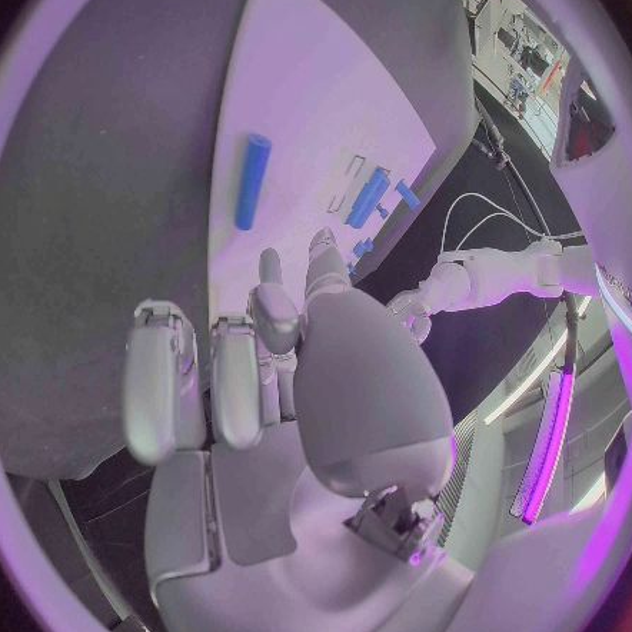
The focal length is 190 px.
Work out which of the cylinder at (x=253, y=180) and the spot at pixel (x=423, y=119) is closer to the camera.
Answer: The cylinder at (x=253, y=180)
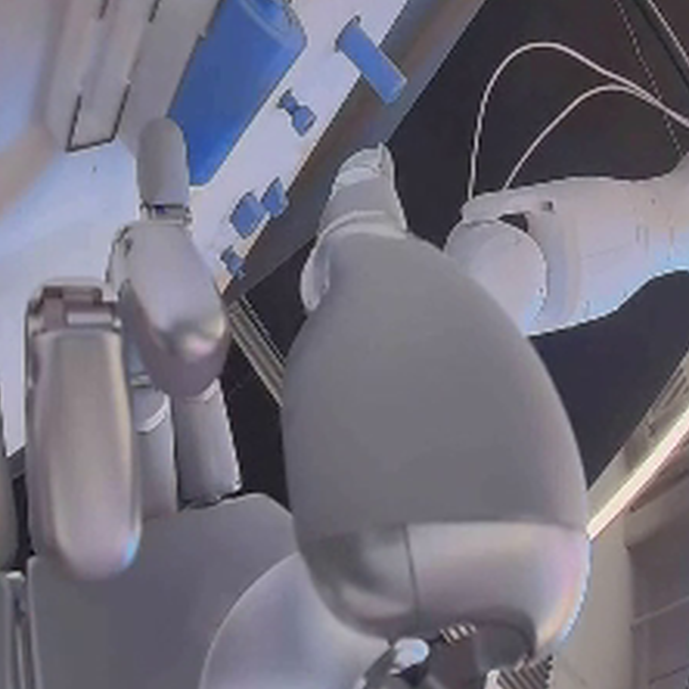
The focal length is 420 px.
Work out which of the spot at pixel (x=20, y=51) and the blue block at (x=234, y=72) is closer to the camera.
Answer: The spot at pixel (x=20, y=51)
